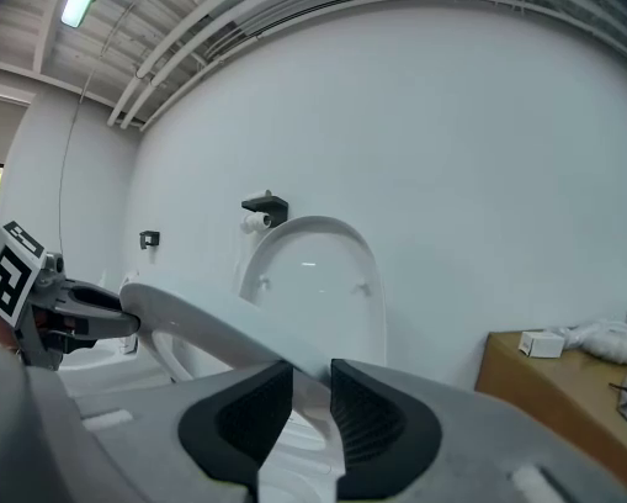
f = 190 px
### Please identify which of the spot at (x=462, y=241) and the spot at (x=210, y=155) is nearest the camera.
the spot at (x=462, y=241)

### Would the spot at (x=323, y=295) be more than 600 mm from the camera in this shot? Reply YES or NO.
NO

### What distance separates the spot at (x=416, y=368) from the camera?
~499 mm

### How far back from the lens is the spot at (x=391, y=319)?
~551 mm

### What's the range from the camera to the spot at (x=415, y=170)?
~559 mm

